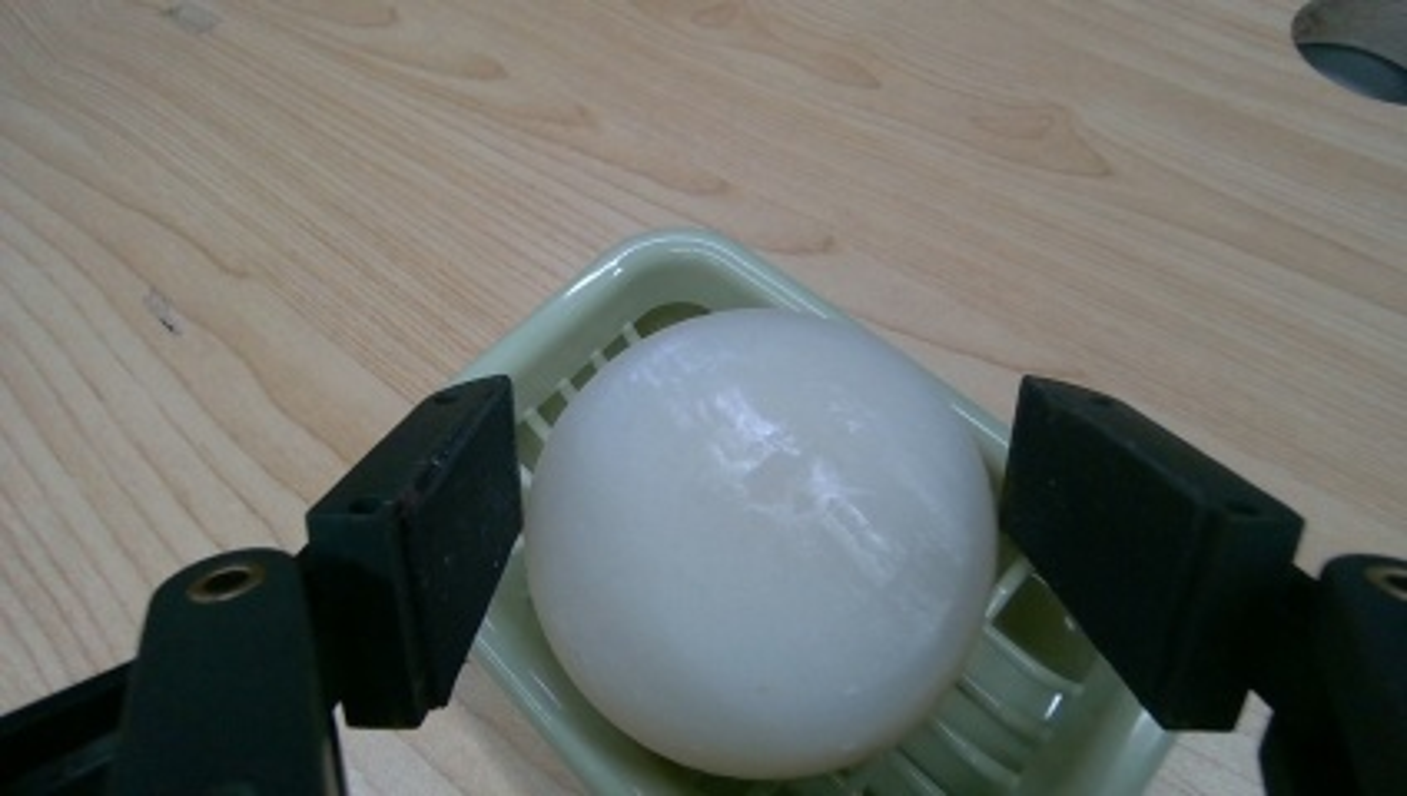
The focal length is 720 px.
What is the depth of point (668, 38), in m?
0.22
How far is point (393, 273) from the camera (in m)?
0.18
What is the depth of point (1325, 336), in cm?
16.1
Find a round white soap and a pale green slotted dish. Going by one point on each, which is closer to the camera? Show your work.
Round white soap: pixel (758, 535), depth ≈ 9.0 cm
Pale green slotted dish: pixel (1036, 728), depth ≈ 11.2 cm
Compare the depths: 9.0 < 11.2
Answer: round white soap
